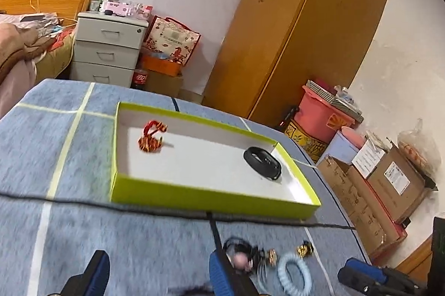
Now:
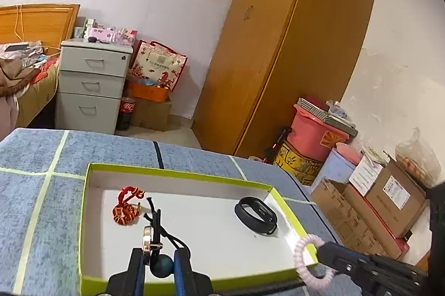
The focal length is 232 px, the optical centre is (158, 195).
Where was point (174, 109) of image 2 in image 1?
[186, 84]
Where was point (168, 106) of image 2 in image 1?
[179, 81]
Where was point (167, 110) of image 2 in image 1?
[178, 84]
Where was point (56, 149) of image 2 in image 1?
[84, 95]
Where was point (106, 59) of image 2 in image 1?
[121, 31]
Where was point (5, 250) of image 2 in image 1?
[39, 164]
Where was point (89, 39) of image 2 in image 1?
[105, 12]
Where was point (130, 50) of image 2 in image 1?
[145, 24]
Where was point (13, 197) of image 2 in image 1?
[46, 127]
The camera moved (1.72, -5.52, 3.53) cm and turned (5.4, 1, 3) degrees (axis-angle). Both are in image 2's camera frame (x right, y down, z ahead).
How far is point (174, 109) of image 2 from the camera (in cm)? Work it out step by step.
In image 1: (186, 84)
Lens distortion: too large to triangulate
Estimated depth ≈ 177.9 cm
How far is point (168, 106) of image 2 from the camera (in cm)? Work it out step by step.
In image 1: (179, 81)
Lens distortion: too large to triangulate
Estimated depth ≈ 154.7 cm
